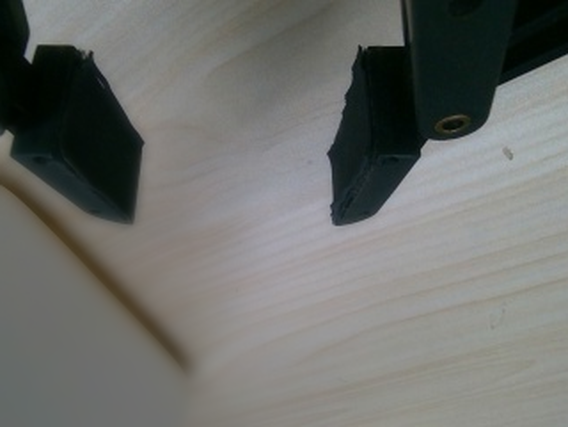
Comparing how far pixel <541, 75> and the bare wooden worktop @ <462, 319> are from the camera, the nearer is pixel <541, 75>.
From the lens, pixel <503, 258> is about 162 millimetres away.
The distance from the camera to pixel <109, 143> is 86 millimetres.
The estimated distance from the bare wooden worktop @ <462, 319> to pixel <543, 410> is 88 millimetres.
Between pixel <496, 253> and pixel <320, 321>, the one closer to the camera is pixel <496, 253>.
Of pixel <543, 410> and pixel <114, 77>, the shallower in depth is pixel <114, 77>.
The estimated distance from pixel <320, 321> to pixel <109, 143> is 133 millimetres.
